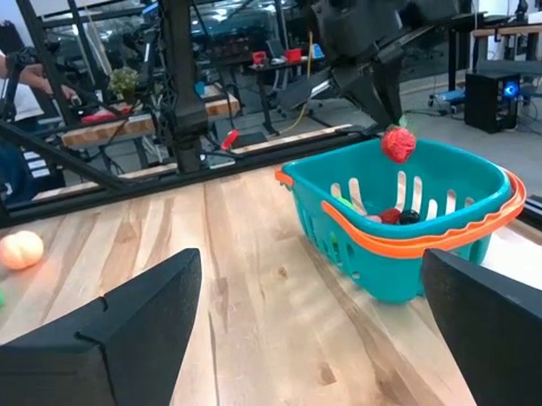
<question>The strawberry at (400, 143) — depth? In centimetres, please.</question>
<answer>33.3</answer>
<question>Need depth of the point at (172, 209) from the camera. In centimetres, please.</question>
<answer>63.5</answer>
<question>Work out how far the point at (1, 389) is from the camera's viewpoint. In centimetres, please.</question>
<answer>4.2</answer>
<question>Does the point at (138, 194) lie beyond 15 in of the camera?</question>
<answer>yes</answer>
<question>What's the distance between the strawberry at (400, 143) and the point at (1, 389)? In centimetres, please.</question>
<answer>33.5</answer>
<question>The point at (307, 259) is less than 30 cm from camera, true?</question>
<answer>no</answer>
